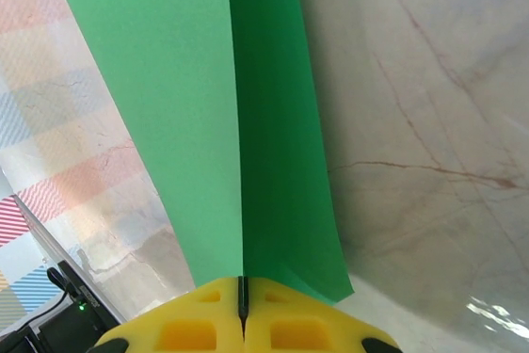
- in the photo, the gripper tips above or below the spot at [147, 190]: Below.
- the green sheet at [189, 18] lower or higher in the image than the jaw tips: Higher.
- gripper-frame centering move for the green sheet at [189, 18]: Left: 0.013 m and up: 0.064 m.
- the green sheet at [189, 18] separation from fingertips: 0.070 m.
